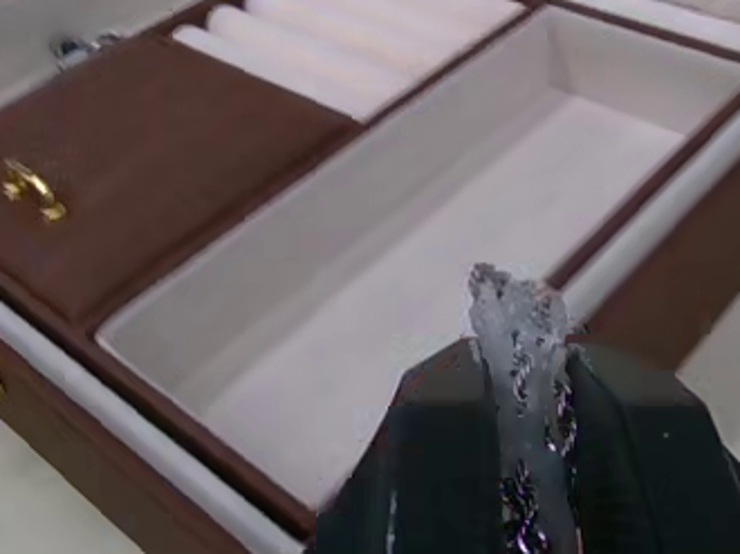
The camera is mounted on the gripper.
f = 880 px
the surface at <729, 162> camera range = 182 mm.
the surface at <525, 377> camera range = 88 mm.
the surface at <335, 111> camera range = 203 mm.
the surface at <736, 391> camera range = 205 mm.
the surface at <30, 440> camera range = 210 mm.
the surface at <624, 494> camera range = 69 mm.
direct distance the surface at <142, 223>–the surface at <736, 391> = 142 mm.
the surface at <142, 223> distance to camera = 181 mm.
